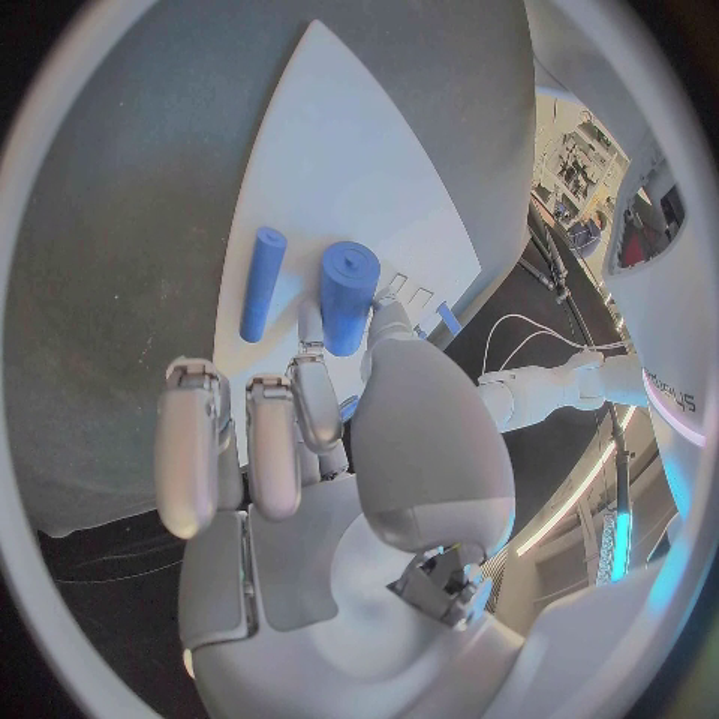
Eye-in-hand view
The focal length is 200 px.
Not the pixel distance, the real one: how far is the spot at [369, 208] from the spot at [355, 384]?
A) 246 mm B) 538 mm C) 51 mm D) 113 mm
A
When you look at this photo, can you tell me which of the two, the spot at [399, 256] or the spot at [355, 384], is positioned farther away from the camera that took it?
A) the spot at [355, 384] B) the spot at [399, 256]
A
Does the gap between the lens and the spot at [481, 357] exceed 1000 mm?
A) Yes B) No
B
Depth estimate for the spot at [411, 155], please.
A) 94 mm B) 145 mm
A
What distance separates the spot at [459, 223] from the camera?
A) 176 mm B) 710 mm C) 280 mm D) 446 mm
A
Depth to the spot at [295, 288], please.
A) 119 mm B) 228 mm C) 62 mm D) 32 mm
A
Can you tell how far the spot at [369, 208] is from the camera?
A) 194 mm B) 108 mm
B
